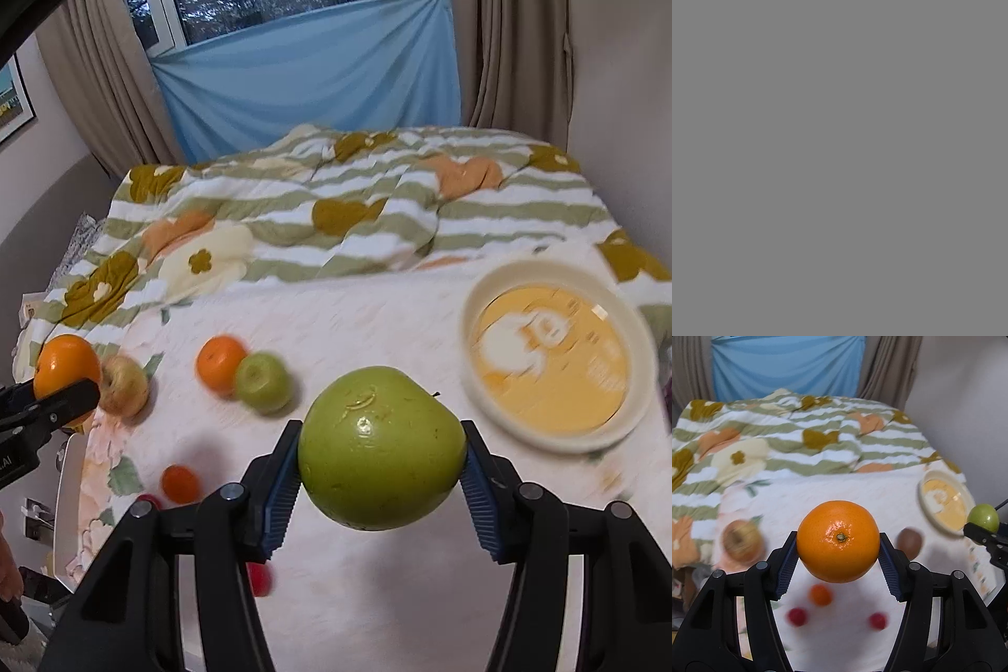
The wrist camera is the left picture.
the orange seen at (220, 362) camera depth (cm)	27
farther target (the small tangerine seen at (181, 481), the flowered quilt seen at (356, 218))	flowered quilt
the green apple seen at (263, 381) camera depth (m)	0.25
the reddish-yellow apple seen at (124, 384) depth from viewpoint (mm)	263
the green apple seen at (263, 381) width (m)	0.06
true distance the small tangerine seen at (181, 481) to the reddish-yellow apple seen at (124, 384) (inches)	5
